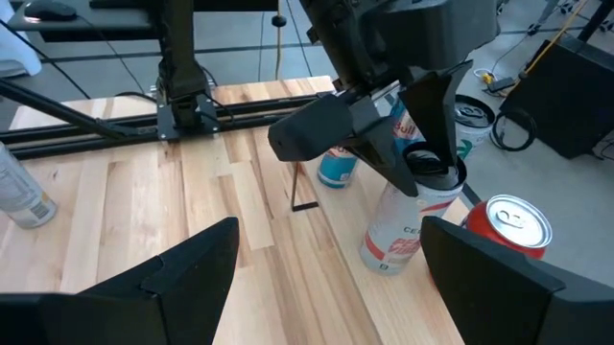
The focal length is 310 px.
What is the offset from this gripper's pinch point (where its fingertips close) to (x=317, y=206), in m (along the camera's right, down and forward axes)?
(0.014, 0.042, 0.478)

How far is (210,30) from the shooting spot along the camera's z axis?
281.1cm

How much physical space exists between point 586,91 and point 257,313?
7.712ft

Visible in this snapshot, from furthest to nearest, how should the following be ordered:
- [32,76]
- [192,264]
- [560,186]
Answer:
[32,76]
[560,186]
[192,264]

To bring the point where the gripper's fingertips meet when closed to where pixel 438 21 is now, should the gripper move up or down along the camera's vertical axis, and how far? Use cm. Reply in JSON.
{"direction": "up", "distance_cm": 9.4}

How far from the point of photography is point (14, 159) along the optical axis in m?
0.446

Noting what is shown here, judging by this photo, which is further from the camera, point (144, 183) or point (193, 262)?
point (144, 183)

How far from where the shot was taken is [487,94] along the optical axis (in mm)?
2470

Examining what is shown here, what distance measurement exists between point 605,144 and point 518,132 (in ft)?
1.879

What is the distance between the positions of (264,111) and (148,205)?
1.125 feet

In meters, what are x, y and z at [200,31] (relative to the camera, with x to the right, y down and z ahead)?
(-0.943, -1.302, 2.793)

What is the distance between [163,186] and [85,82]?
206.1cm

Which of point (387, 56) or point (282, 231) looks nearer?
point (387, 56)

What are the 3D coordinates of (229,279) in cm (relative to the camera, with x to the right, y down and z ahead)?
(-2.3, 3.2, 9.4)

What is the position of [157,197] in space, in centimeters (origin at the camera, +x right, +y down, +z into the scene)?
(-26.8, 4.3, 56.6)

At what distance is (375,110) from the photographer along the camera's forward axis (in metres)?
0.203

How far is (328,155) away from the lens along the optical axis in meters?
0.389

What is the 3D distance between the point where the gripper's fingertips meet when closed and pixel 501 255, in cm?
5.1

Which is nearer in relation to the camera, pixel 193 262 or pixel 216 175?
pixel 193 262

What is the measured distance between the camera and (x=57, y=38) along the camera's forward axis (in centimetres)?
86.1

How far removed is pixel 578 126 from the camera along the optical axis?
1.951m

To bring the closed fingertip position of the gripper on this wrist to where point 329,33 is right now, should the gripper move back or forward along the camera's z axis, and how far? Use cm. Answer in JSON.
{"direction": "forward", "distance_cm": 9.5}

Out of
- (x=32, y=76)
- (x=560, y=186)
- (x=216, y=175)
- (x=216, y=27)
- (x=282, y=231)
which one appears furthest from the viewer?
(x=216, y=27)

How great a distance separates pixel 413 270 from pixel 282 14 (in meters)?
1.213

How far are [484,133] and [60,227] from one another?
0.630 metres

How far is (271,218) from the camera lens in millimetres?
558

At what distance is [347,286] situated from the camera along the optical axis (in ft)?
1.601
